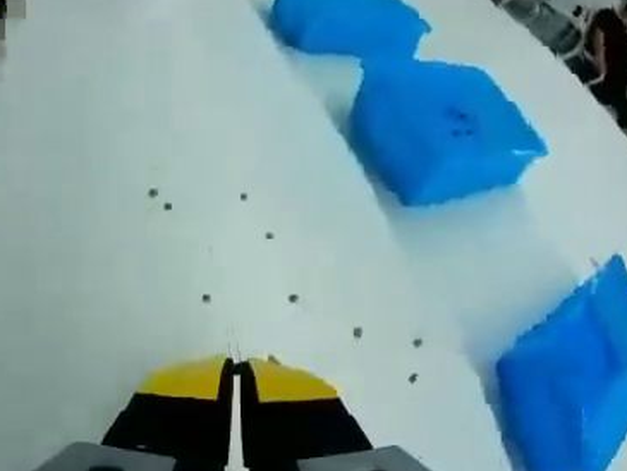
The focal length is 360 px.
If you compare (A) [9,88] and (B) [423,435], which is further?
(A) [9,88]

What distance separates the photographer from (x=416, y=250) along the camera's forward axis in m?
0.251

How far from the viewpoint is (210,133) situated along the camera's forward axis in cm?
24.9

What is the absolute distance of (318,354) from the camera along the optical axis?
192mm

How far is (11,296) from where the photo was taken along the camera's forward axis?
0.481 feet

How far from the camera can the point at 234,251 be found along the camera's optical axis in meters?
0.208

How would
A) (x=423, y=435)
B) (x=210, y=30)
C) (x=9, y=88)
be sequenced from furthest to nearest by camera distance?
(x=210, y=30)
(x=9, y=88)
(x=423, y=435)

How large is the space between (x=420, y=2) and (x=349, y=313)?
0.648 m

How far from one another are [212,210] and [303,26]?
0.744 feet

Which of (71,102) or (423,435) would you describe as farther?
(71,102)

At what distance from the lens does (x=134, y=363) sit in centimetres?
15.8

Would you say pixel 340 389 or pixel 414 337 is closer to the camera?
pixel 340 389

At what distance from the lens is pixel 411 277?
0.779 feet

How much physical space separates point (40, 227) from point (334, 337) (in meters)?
0.184

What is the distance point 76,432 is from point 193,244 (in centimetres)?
12.4

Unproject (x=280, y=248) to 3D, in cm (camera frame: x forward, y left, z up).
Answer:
(21.9, 1.9, -0.8)

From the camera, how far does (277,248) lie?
0.218 meters

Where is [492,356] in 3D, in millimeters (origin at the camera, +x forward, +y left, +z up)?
(224, -128, -86)

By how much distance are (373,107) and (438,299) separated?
0.150 m

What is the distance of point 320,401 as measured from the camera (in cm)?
9.3

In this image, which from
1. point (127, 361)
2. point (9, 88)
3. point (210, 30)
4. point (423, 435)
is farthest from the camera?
point (210, 30)

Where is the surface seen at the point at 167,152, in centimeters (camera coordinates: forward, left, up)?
(22.9, 9.9, 5.6)

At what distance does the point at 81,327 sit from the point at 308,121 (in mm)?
225
